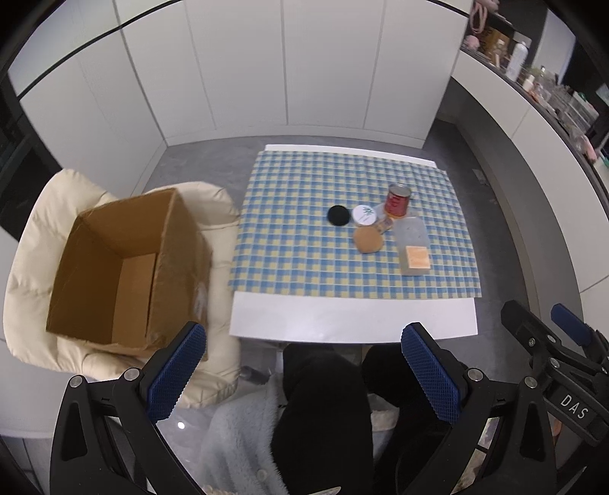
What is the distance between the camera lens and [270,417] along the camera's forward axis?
0.293 m

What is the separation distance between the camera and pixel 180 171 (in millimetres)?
1250

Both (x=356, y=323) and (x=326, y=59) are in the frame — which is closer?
(x=356, y=323)

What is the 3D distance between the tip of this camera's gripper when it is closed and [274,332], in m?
0.327

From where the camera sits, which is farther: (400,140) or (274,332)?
(400,140)

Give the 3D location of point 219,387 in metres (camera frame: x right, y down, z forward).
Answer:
(-0.171, 0.263, 0.406)

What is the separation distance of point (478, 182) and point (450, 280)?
134.7cm

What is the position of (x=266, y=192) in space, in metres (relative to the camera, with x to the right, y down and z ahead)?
(-0.094, -0.170, 0.578)

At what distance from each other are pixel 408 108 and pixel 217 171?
117.4cm

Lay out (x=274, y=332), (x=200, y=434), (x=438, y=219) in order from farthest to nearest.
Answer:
1. (x=200, y=434)
2. (x=438, y=219)
3. (x=274, y=332)

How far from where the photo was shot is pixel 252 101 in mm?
1131

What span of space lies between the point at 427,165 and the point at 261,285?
628 mm

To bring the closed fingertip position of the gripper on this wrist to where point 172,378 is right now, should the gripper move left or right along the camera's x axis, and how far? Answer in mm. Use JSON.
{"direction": "left", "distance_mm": 52}

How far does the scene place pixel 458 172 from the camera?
50.89 inches

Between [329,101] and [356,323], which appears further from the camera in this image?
[329,101]

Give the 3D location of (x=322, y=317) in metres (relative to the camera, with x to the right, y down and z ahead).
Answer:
(0.038, 0.115, 0.447)

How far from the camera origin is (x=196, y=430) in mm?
679

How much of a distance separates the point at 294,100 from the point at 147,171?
1.000m

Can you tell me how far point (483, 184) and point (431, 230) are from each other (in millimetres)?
1310

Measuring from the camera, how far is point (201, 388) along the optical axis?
1.210 ft

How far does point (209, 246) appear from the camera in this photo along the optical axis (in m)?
0.548

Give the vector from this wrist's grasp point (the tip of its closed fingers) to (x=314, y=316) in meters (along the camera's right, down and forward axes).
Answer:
(0.022, 0.077, 0.318)

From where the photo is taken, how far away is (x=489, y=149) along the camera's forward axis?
1.259 metres

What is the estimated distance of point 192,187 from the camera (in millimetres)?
499

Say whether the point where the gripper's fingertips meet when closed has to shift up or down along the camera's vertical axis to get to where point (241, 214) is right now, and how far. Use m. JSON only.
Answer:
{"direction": "up", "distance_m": 0.140}

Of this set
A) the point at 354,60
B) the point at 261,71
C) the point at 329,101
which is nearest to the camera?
the point at 354,60

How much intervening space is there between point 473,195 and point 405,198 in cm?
119.4
